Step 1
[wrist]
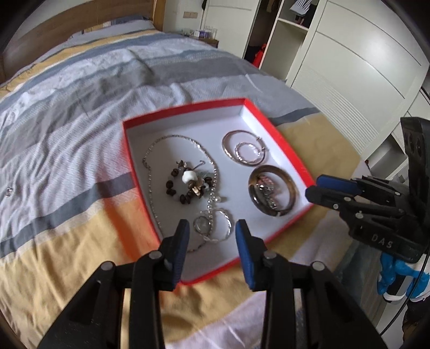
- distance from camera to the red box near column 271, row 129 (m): 0.234
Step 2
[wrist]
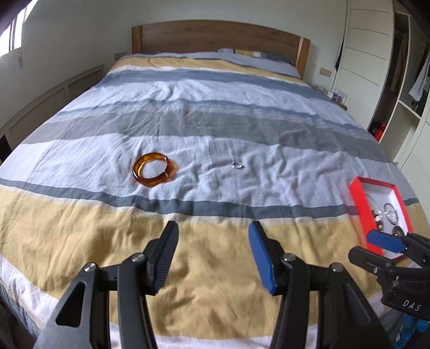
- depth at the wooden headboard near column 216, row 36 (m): 1.276
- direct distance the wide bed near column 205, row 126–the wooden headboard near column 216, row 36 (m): 1.492
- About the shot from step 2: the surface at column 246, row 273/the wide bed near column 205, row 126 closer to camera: surface at column 246, row 273
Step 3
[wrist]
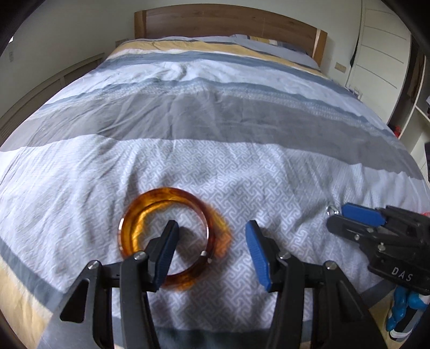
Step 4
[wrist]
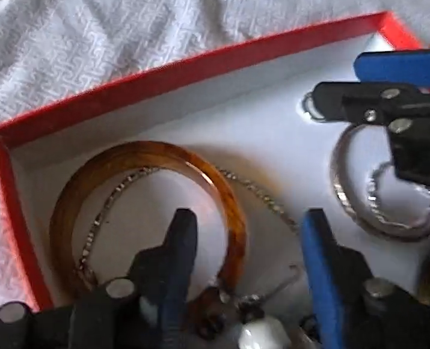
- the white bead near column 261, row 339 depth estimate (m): 0.119
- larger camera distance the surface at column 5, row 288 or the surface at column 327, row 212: surface at column 327, row 212
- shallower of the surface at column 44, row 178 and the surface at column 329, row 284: surface at column 329, row 284
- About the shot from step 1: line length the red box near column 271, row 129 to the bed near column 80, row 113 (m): 0.355
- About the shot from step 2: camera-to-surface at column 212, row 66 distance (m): 1.103
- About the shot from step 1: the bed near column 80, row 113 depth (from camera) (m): 0.225
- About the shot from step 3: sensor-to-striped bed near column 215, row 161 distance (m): 0.163
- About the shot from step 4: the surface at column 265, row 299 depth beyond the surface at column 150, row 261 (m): 0.043
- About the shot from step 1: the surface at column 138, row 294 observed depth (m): 0.048
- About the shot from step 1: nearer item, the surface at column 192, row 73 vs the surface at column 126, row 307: surface at column 126, row 307
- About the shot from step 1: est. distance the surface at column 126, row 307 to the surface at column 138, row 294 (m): 0.110
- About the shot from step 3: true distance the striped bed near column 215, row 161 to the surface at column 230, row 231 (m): 0.073
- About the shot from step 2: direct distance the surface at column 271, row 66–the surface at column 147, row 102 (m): 1.200
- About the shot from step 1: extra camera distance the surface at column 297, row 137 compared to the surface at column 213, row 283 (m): 0.138
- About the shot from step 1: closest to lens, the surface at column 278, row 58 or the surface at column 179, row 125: surface at column 179, row 125
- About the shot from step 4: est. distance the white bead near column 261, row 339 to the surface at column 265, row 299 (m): 0.023
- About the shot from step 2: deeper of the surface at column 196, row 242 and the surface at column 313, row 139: surface at column 313, row 139
